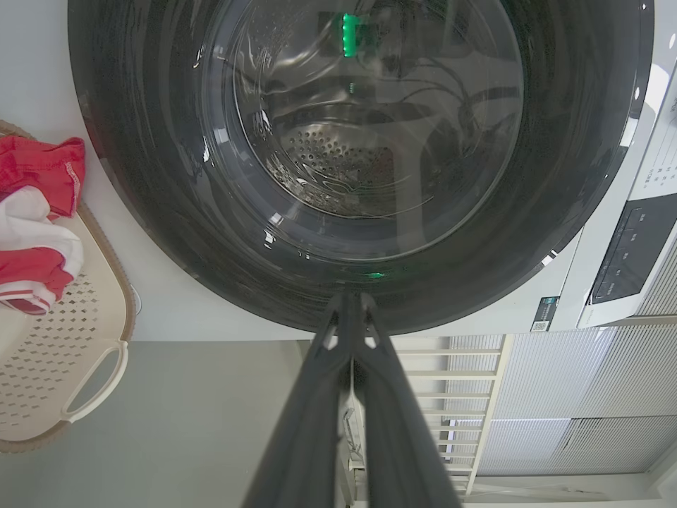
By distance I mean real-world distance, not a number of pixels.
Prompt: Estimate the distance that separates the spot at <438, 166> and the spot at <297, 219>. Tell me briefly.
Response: Close to 180 mm.

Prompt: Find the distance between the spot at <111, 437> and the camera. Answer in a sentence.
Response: It's about 614 mm away.

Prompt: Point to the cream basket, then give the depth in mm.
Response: <39, 380>, 421 mm

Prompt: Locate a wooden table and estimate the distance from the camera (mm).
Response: No wooden table in view, so I can't say.

